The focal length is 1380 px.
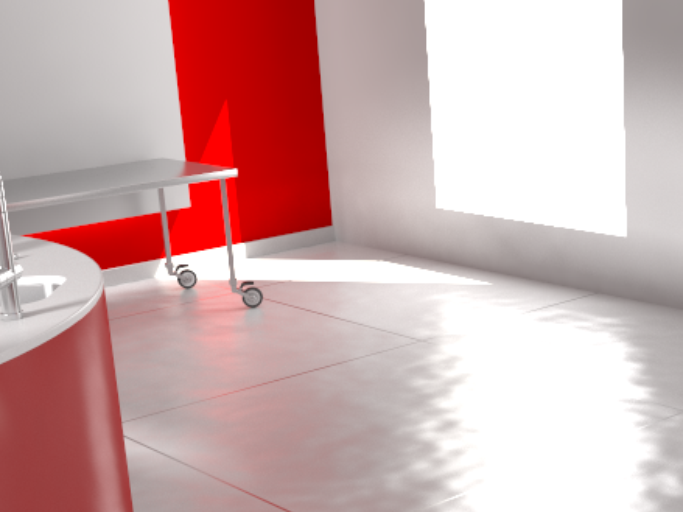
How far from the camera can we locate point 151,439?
4990 millimetres

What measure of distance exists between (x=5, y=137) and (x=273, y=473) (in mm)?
2961

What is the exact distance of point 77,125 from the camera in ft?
23.1

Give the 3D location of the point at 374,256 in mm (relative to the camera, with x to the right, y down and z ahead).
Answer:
(187, 1, 7873)

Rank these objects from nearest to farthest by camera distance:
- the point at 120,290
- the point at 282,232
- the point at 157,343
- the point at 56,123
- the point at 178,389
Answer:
the point at 178,389
the point at 157,343
the point at 56,123
the point at 120,290
the point at 282,232

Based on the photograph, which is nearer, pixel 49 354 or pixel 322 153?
pixel 49 354

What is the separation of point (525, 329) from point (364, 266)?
1.69 meters

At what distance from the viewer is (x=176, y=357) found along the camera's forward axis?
6.06 metres

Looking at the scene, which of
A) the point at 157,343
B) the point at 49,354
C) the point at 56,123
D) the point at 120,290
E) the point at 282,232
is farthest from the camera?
the point at 282,232

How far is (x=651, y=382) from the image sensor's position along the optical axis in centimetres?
518

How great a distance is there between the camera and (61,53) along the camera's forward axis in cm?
696

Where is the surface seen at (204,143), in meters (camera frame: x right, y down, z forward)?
(-0.74, -0.61, 7.82)

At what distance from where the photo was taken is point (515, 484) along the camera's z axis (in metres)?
4.26

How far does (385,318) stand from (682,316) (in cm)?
138

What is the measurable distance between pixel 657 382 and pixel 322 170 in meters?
3.53

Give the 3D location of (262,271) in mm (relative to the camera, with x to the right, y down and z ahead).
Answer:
(-428, 89, 7668)

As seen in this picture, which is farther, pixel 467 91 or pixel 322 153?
pixel 322 153

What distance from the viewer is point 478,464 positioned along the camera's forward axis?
4462 mm

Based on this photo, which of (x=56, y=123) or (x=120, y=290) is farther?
(x=120, y=290)

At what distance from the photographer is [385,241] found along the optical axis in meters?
7.99

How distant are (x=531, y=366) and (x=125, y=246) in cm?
288

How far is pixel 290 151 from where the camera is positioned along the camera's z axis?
26.7 ft

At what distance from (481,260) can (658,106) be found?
1536 mm
